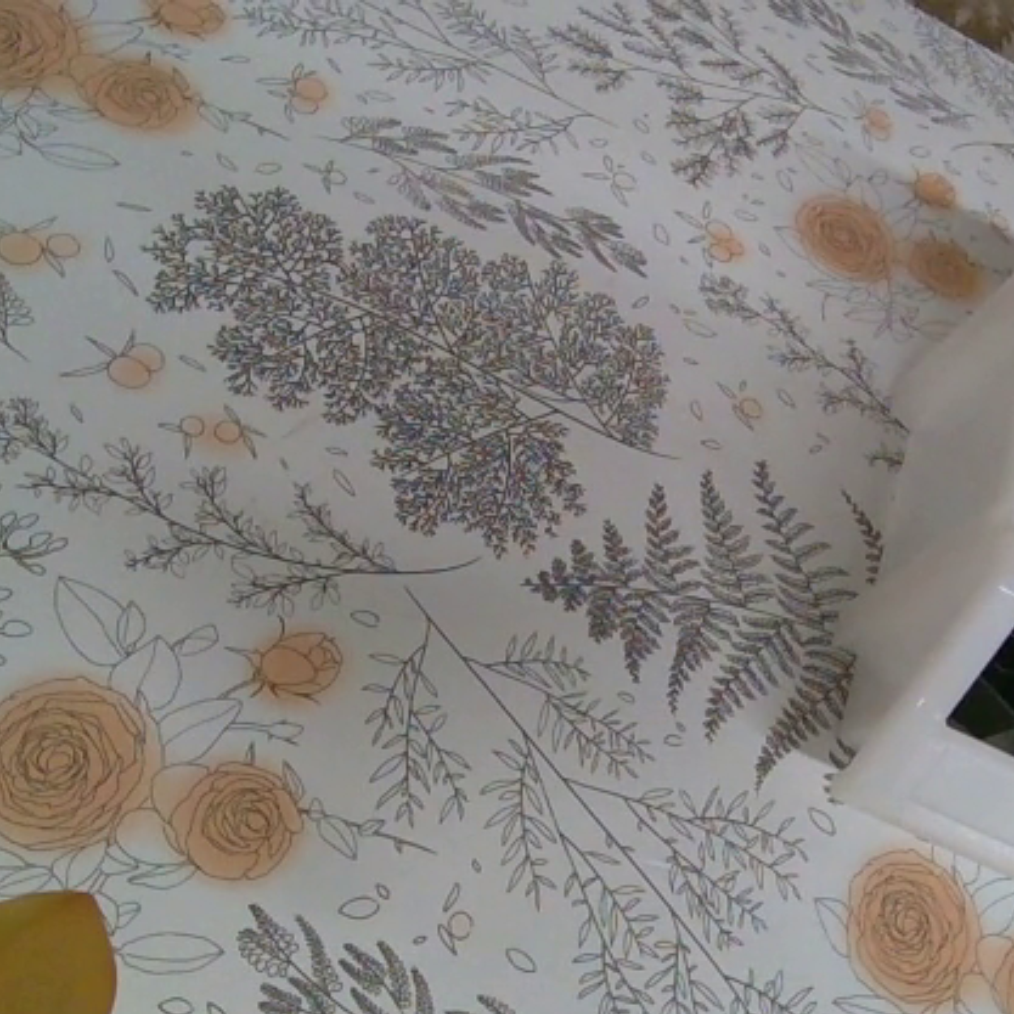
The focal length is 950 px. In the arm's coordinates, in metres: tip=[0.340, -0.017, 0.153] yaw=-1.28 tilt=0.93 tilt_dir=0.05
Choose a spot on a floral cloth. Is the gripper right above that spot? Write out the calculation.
Floral cloth: at (341, 431)
Going straight down, the gripper lands at: (397, 987)
Gap right in the image ≈ -0.025 m
Gap up in the image ≈ 0.141 m
Image right, in the arm's axes = (cos(yaw), sin(yaw)) = (cos(-1.28), sin(-1.28)) = (0.287, -0.958)
Image up, in the arm's axes = (-sin(yaw), cos(yaw)) = (0.958, 0.287)
Move = gap right × image right + gap up × image up = -0.025 × (0.287, -0.958) + 0.141 × (0.958, 0.287) = (0.128, 0.064) m
Goal = tip + move = (0.340, -0.017) + (0.128, 0.064) = (0.468, 0.047) m
Length of the move = √(0.128² + 0.064²) = 0.143 m
Lined up (within 0.02 m)? 0.143 ≥ 0.02, so no
